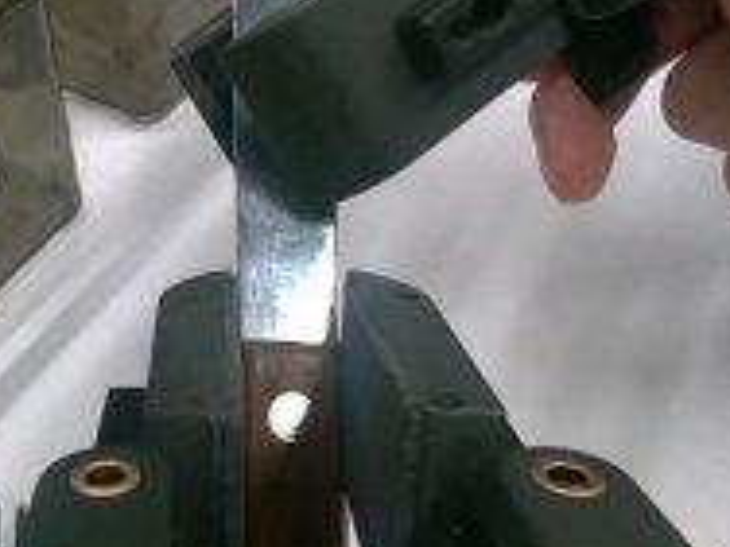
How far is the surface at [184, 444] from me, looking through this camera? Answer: From where the picture was taken, the surface at [184, 444] is about 2.8 inches away.
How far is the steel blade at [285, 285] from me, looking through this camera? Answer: From where the picture was taken, the steel blade at [285, 285] is about 3.6 inches away.
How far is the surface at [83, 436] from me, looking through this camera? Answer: From where the picture was taken, the surface at [83, 436] is about 8.0 inches away.
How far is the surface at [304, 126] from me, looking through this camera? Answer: From where the picture was taken, the surface at [304, 126] is about 3.5 inches away.
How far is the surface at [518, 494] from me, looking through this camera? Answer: From where the picture was taken, the surface at [518, 494] is about 2.6 inches away.
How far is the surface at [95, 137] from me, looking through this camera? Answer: From where the picture was taken, the surface at [95, 137] is about 10.9 inches away.
